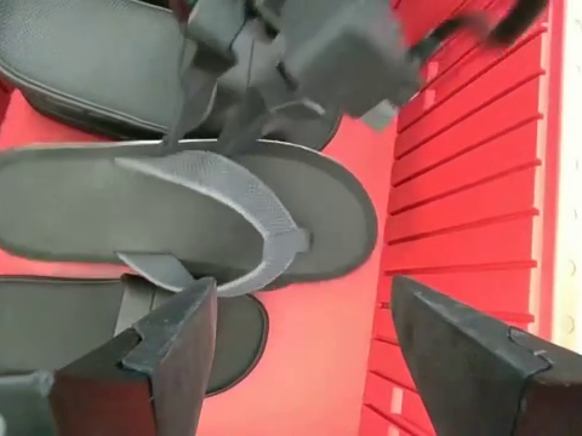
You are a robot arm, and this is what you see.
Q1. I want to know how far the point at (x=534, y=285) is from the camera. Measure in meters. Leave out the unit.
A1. 0.229

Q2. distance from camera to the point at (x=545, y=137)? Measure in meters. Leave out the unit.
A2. 0.247

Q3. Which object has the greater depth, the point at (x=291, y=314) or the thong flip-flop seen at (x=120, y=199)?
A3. point at (x=291, y=314)

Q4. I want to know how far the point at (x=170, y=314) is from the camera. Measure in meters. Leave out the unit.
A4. 0.079

